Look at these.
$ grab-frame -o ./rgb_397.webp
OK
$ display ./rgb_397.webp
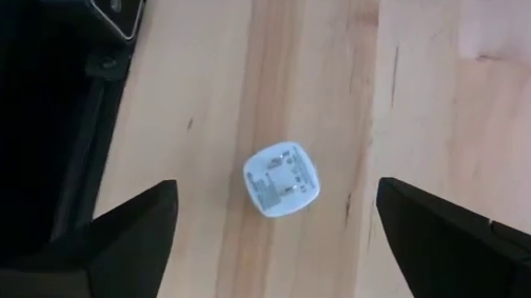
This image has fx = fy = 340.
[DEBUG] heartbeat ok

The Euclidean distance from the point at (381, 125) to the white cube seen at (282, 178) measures 7.1 cm.
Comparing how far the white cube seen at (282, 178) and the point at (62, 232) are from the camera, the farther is the point at (62, 232).
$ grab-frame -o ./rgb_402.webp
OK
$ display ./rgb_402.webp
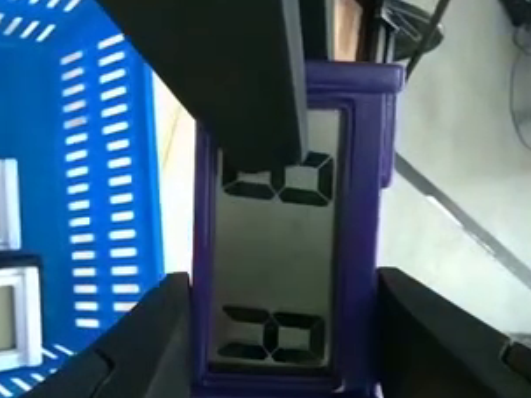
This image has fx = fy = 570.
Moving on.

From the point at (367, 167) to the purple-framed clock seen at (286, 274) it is 2.2 cm.
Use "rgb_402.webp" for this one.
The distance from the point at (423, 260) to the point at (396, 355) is 217.0 cm.
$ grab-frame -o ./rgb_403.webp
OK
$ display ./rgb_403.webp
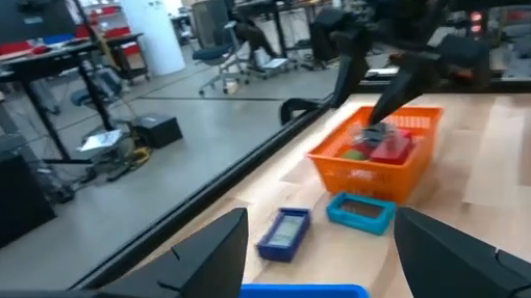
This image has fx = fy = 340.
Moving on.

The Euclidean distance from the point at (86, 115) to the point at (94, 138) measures 83.7 cm.
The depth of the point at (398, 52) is 32.9 cm.
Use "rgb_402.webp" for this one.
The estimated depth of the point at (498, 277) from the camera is 266.7 cm.
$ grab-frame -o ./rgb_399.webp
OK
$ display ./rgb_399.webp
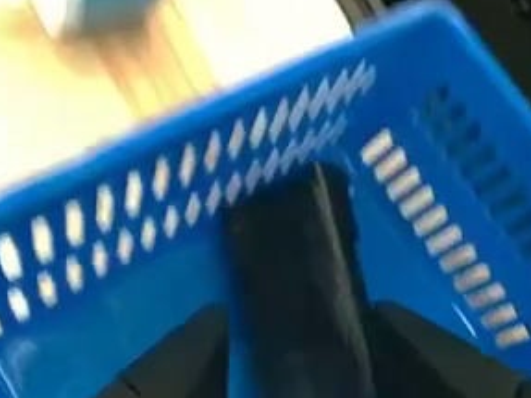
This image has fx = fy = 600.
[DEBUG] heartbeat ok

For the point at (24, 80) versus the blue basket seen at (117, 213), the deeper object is the point at (24, 80).
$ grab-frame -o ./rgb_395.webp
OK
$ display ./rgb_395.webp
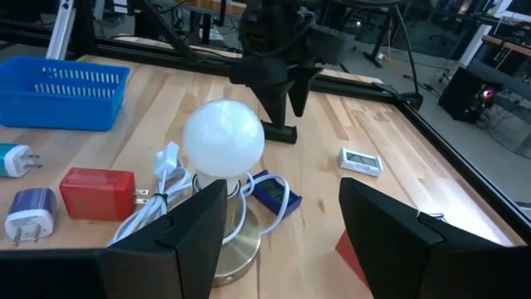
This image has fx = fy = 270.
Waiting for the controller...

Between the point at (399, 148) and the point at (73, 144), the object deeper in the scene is the point at (399, 148).
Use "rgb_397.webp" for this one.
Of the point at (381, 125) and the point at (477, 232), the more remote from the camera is the point at (381, 125).
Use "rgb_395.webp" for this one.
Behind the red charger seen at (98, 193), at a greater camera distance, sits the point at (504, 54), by 280.2 cm.
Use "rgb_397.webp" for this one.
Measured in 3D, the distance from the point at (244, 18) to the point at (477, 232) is 16.8 cm.
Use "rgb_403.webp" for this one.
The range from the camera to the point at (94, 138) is 338.0 cm.
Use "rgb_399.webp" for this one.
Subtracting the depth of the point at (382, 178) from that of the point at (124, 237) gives -5.3 cm.
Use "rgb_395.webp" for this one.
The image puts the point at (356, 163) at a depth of 40.8 cm.
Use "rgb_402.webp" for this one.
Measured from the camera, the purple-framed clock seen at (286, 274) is 9.7 cm away.
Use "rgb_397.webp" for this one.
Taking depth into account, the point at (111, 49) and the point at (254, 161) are 11.2 cm apart.
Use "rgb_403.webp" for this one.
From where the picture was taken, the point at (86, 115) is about 405.6 cm away.
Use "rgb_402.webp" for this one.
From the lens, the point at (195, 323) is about 9.8 cm away.
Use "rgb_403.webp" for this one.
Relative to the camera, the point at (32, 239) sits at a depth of 220.4 cm.
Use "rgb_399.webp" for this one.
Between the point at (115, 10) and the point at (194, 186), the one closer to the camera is the point at (194, 186).
